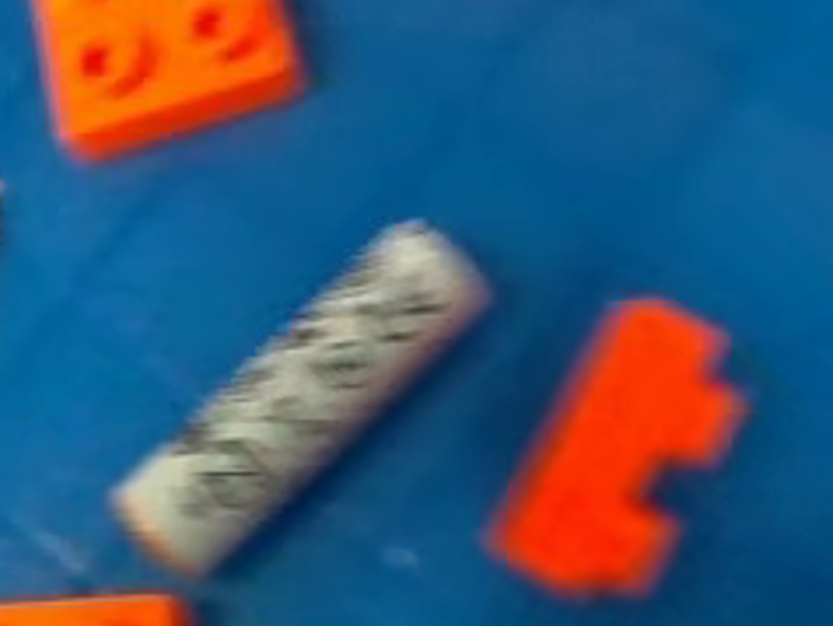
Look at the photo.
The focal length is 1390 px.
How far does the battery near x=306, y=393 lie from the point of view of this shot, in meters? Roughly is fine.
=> It's 0.16 m away.
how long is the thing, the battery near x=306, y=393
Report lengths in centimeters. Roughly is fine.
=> About 5 cm, I think.
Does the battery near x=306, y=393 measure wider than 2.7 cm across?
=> No
